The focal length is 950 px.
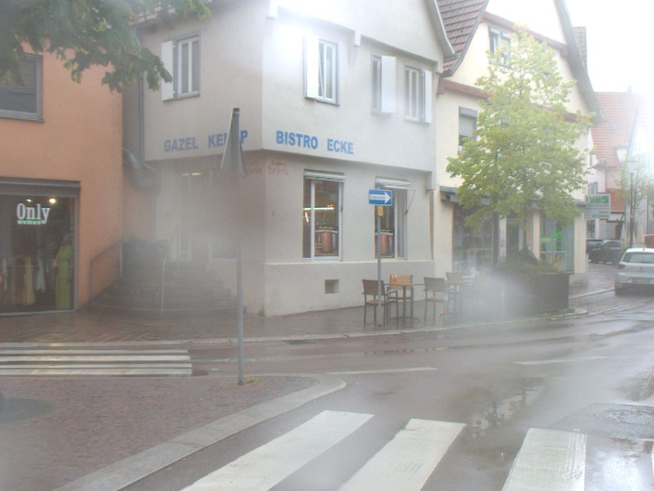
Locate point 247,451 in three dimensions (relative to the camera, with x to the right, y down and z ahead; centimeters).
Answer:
(-61, 151, 726)

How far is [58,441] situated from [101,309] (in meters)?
14.3

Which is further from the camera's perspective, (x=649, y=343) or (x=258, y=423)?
(x=649, y=343)

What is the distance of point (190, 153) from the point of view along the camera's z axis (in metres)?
21.9

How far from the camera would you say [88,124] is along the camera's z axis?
71.3 feet

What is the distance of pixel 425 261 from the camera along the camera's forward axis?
25.8m

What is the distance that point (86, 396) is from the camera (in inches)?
385

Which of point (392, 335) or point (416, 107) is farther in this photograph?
point (416, 107)

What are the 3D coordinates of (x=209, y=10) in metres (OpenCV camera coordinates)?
(-1.12, -2.13, 9.03)

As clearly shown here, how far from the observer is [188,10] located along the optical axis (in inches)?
361

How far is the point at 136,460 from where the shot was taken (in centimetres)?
665

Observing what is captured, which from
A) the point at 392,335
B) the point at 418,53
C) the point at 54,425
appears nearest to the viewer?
the point at 54,425

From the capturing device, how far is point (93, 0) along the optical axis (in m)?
7.94

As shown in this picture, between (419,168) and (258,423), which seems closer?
(258,423)

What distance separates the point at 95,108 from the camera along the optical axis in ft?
71.9

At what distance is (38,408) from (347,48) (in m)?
15.4

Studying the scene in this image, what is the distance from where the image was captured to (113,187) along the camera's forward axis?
72.9ft

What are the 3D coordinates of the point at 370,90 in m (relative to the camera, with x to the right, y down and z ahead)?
(1.08, -3.65, 23.41)

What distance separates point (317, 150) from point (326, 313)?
3.67 meters

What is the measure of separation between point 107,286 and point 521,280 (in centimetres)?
977

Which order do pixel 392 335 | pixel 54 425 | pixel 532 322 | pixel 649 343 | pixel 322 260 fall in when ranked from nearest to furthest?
pixel 54 425
pixel 649 343
pixel 392 335
pixel 532 322
pixel 322 260

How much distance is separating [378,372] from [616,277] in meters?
20.6

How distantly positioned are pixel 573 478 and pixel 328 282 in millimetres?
15933
